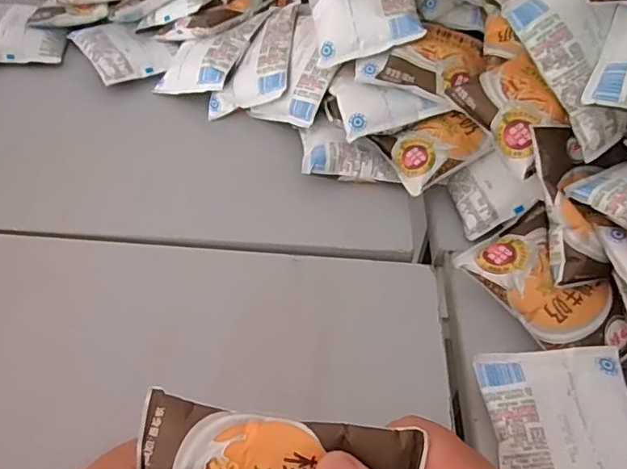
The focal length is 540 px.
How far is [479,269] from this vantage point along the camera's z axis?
0.399 metres

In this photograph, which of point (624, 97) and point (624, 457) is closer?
point (624, 457)

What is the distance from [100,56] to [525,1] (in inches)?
16.70

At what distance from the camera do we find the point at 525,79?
42.5 centimetres

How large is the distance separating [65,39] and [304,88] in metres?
0.312

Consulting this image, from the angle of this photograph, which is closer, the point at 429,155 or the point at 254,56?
the point at 429,155

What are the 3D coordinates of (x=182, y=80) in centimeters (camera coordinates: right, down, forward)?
(-13.5, -16.0, 56.8)

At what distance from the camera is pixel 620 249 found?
0.379 metres

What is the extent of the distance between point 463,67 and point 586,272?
0.646 feet

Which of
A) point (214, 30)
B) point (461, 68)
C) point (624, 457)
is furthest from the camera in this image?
point (214, 30)

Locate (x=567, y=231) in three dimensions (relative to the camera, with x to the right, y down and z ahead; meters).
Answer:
(0.183, -0.002, 0.386)

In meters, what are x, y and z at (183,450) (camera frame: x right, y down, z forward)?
(-0.056, 0.093, 0.234)

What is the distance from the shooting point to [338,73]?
50.2 centimetres

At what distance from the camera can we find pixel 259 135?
545 millimetres

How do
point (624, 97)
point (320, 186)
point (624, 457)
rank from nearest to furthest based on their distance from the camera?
1. point (624, 457)
2. point (624, 97)
3. point (320, 186)

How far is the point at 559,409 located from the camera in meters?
0.336

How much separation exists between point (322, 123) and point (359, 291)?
0.585 ft

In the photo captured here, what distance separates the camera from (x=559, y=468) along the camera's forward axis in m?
0.317

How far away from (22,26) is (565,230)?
2.009 ft

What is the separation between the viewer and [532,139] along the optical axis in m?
0.399

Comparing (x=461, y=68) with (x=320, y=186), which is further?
(x=320, y=186)

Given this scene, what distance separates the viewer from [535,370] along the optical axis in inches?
13.90

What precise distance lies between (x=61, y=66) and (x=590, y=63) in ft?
1.720
